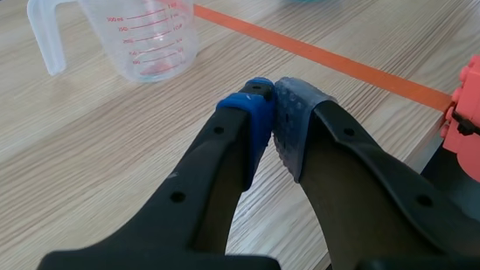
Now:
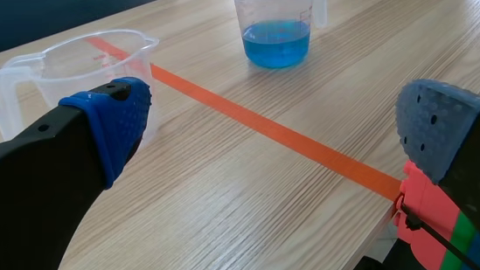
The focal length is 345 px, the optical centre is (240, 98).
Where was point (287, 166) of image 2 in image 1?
[332, 84]
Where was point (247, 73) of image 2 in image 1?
[280, 4]
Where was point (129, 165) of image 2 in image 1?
[173, 87]
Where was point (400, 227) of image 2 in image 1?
[447, 136]
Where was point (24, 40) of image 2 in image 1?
out of view
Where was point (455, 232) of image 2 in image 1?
out of view
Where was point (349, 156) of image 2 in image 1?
[394, 74]
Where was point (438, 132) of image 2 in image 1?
on the gripper
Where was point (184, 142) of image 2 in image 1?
[224, 66]
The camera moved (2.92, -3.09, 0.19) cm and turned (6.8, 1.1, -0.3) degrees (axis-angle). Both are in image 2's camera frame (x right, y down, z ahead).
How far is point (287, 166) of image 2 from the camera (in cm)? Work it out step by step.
Match in image 1: (332, 84)
Lens distortion: small
With the camera's turn undone = (332, 84) rotated by (-6.8, -1.1, 0.3) degrees = (325, 125)
Parallax in y = 125 - 166 = -41 px
Pixels from centre = 125 - 98 = 27 px
Depth = (focal length * move down - pixels from centre * move ahead) / parallax = (345 * (-3.09) - 27 * 0.19) / (-41) = (-1066.05 - 5.13) / (-41) = -1071.18 / (-41) = 26.1 cm
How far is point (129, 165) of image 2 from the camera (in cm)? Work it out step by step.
Match in image 1: (173, 87)
Lens distortion: small
With the camera's turn undone = (173, 87) rotated by (-6.8, -1.1, 0.3) degrees = (166, 128)
Parallax in x = 166 - 129 = 37 px
Pixels from centre = 166 - 240 = -74 px
Depth = (focal length * move right - pixels from centre * move ahead) / parallax = (345 * 2.92 - (-74) * 0.19) / 37 = (1007.4 - (-14.06)) / 37 = 1021.46 / 37 = 27.6 cm
